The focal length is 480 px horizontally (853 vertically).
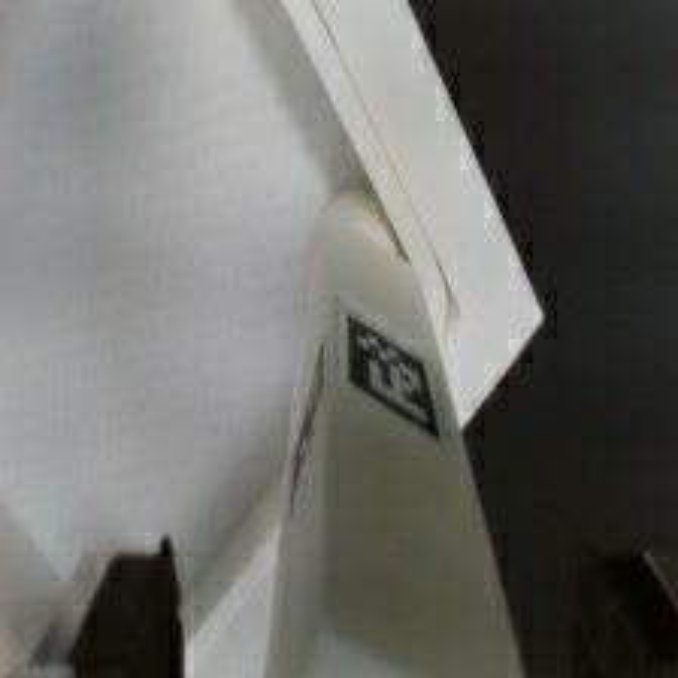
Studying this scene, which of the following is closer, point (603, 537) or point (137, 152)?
point (137, 152)

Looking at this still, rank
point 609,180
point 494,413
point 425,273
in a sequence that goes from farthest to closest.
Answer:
point 494,413 → point 609,180 → point 425,273

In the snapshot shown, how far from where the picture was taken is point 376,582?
0.206 feet

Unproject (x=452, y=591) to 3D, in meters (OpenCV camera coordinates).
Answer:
(0.015, 0.021, 0.068)

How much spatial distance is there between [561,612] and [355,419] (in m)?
0.187

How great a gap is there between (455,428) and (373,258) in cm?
5.3

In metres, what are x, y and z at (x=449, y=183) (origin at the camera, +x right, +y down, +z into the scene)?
(0.034, -0.027, 0.154)

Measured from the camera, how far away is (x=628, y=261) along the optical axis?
0.626ft

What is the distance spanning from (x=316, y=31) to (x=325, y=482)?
0.314ft

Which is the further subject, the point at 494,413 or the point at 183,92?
the point at 494,413

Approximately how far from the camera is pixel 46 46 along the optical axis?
0.554 ft

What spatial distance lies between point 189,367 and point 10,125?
80 millimetres

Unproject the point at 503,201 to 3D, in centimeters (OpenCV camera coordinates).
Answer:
(6.2, -2.9, 18.5)

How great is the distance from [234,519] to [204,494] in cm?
1.4

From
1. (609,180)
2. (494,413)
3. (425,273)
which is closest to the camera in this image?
(425,273)

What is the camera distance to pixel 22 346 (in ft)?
0.633

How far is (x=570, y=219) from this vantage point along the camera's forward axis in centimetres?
18.7

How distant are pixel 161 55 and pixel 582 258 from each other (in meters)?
0.165

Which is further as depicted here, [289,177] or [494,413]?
[494,413]

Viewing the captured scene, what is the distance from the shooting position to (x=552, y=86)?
0.577 feet

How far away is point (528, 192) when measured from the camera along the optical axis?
0.604 feet

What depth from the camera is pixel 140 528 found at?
212 millimetres

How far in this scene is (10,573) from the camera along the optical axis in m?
0.215
